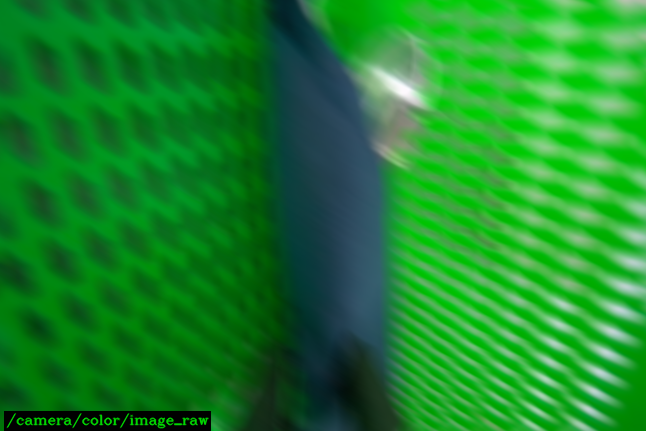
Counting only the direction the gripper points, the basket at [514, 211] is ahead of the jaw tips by 37 millimeters.
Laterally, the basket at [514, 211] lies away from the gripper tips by 83 millimeters right.
